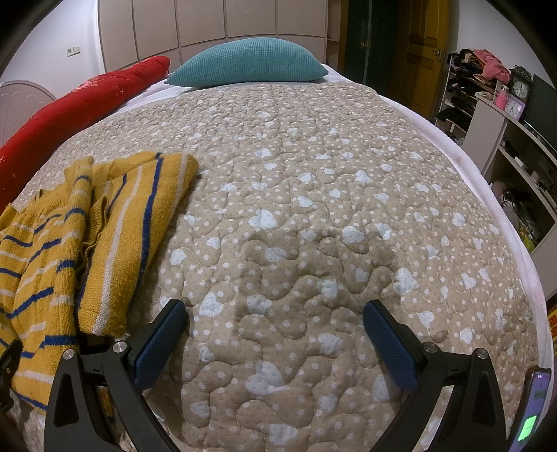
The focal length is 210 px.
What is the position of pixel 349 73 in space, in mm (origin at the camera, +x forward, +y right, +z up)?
(2064, 979, 2194)

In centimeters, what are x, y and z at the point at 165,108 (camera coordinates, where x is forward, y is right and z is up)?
(30.9, -20.7, 24.8)

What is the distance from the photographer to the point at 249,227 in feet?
0.449

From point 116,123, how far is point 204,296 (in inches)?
17.70

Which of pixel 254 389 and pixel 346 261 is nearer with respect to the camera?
pixel 254 389

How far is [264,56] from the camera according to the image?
1.283 ft

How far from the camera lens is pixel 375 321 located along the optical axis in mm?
87

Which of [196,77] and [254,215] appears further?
[196,77]

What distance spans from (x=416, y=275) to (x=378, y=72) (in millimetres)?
3270

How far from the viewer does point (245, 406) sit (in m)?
0.074

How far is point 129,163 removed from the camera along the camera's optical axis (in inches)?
6.28

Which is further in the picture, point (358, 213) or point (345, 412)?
point (358, 213)

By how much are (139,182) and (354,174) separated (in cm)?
17.7

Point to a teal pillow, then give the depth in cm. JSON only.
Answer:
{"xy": [247, 62], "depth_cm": 40.1}

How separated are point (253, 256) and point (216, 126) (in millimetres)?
205

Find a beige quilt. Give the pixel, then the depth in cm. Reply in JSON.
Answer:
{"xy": [331, 208], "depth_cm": 14.6}

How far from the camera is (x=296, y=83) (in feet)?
1.413

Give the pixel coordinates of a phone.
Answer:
(532, 410)

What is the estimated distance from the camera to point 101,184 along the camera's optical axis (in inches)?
5.44

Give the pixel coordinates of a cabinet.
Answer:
[504, 115]

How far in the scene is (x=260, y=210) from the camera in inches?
5.75
